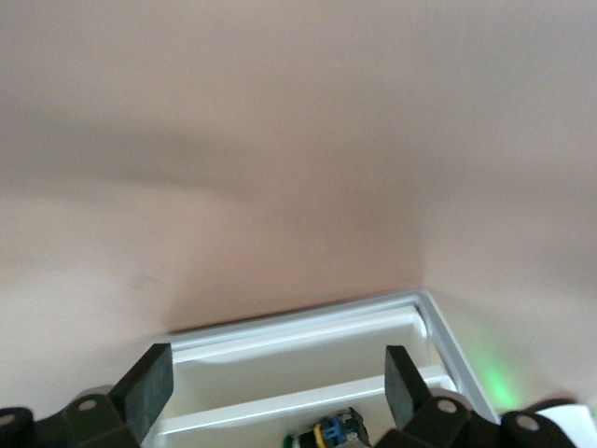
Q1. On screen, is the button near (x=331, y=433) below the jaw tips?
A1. Yes

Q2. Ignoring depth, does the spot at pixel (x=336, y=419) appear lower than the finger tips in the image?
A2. Yes

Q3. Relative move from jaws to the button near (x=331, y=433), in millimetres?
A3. Right 38 millimetres; down 140 millimetres; forward 153 millimetres

